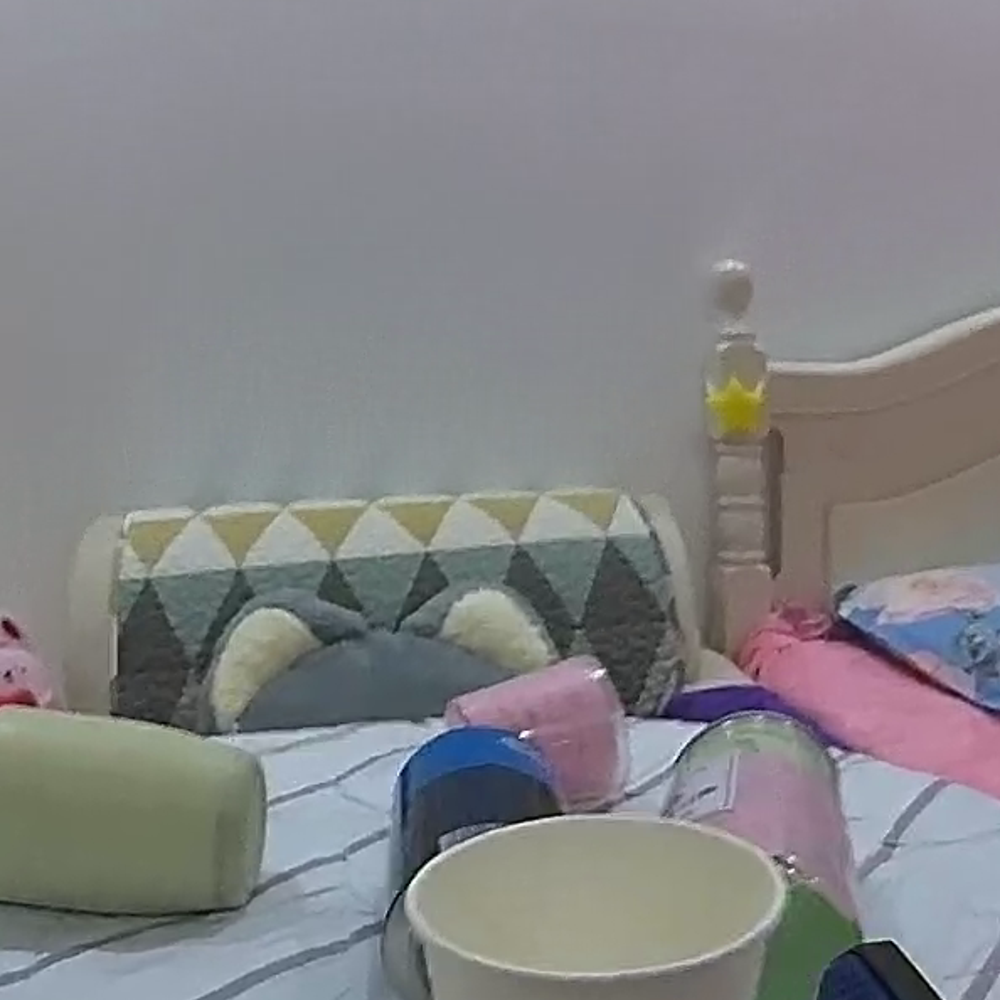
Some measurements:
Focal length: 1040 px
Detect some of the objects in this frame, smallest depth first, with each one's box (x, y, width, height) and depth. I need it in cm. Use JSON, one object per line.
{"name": "pink cup", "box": [446, 658, 182, 153], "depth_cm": 45.0}
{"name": "gray pillow", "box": [239, 630, 268, 101], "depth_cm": 105.5}
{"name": "gray plush toy", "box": [185, 586, 369, 148], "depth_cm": 108.8}

